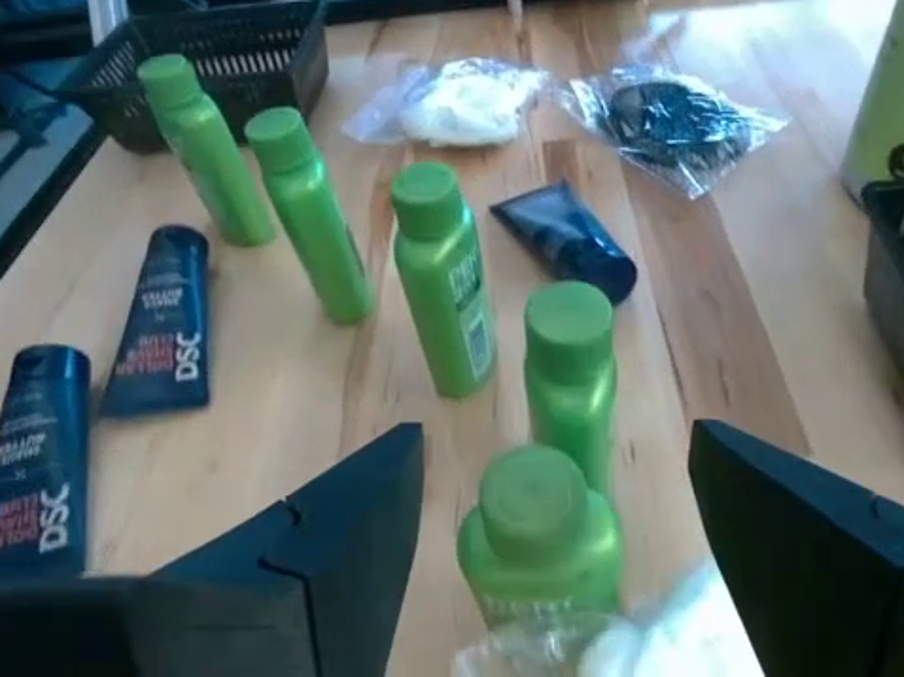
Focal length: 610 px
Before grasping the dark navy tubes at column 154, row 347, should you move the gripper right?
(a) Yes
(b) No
b
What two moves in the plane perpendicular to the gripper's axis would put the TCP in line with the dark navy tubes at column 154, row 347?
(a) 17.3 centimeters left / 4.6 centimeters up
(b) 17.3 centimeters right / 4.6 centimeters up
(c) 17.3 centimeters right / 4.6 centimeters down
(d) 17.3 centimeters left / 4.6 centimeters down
d
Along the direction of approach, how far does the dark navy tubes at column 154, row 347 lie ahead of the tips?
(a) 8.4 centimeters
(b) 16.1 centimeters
b
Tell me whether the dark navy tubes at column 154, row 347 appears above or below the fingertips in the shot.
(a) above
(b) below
a
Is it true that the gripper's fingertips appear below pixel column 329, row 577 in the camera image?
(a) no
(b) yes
a
